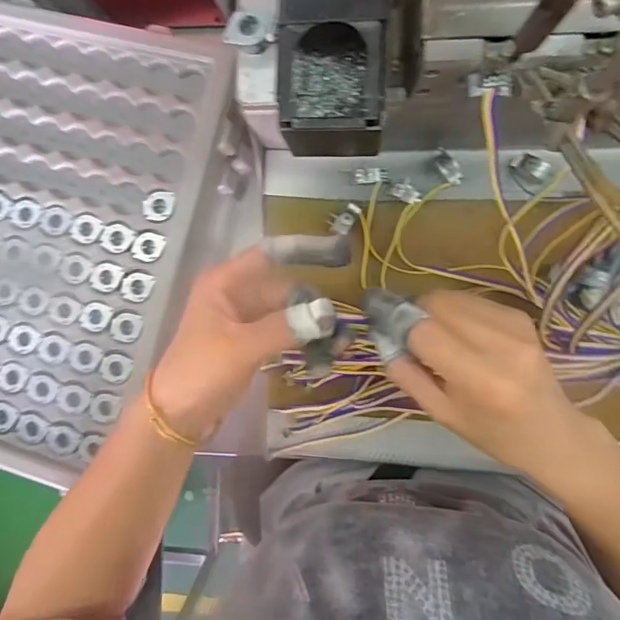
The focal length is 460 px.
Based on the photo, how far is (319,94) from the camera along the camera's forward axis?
0.270 m

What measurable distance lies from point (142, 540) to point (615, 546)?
267mm

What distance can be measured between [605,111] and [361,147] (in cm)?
13.2

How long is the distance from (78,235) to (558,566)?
0.397 m

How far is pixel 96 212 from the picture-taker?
15.14 inches

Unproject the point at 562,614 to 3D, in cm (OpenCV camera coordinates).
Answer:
(10.7, 12.8, 22.1)

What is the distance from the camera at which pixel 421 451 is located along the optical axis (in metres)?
0.413

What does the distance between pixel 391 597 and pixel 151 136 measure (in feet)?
1.201

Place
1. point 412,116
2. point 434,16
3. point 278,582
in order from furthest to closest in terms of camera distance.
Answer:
point 412,116
point 278,582
point 434,16

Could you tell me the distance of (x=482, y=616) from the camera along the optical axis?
223 millimetres

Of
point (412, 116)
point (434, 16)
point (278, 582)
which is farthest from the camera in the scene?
point (412, 116)

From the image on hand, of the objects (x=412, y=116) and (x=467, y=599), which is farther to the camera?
(x=412, y=116)

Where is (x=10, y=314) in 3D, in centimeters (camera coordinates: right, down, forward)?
(-26.7, 0.2, 39.4)

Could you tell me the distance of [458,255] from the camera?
1.271 feet

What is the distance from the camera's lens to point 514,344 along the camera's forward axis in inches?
8.61

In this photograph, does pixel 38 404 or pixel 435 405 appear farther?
pixel 38 404

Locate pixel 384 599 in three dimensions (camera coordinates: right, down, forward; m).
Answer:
(0.033, 0.130, 0.229)

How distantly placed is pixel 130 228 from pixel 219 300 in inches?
7.35

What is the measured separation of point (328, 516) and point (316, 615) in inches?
2.03

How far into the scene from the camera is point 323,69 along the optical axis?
272 mm

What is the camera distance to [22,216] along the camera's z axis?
388 millimetres

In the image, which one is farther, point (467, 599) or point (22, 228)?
point (22, 228)

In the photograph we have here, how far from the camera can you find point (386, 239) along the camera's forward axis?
15.17 inches
